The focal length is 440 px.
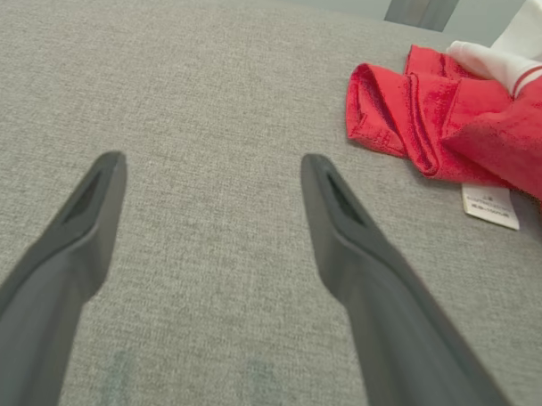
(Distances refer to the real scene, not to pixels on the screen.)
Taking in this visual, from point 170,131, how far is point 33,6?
0.582ft

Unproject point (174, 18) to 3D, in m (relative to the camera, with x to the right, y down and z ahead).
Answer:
(-0.072, -0.143, 0.313)

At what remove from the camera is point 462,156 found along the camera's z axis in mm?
232

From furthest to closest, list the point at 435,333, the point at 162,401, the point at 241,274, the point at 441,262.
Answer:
1. the point at 441,262
2. the point at 241,274
3. the point at 162,401
4. the point at 435,333

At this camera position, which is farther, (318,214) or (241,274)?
(241,274)

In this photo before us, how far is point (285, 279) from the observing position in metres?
0.185

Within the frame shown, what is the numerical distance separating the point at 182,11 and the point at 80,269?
30.4cm

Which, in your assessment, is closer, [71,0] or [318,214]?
[318,214]

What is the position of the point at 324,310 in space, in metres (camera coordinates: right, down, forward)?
(0.020, 0.041, 0.181)

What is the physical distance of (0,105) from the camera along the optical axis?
0.688ft

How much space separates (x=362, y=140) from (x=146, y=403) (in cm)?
16.6

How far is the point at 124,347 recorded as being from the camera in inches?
6.08

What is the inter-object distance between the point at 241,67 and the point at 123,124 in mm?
96

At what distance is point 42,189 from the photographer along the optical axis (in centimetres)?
18.3

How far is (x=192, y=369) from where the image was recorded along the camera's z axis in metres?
0.156

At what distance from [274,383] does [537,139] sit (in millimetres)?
155

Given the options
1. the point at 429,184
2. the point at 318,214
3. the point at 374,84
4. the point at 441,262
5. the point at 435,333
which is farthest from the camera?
the point at 374,84

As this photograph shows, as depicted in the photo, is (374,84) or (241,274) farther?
(374,84)

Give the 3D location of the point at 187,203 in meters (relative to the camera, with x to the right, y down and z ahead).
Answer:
(-0.037, 0.000, 0.197)

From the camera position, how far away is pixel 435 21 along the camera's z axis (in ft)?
2.300

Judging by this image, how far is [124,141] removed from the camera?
0.211 meters

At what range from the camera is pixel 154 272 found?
173 millimetres

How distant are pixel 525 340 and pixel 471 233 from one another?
0.050 m
